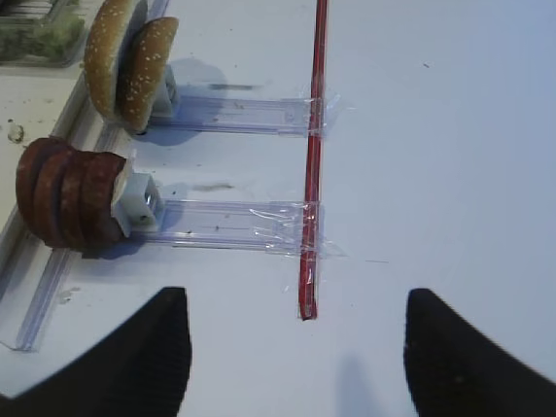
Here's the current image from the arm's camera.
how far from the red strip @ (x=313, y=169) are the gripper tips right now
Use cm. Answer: 25.2
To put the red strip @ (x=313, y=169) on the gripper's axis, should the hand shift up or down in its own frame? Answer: down
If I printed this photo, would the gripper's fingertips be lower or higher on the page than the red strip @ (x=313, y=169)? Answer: lower
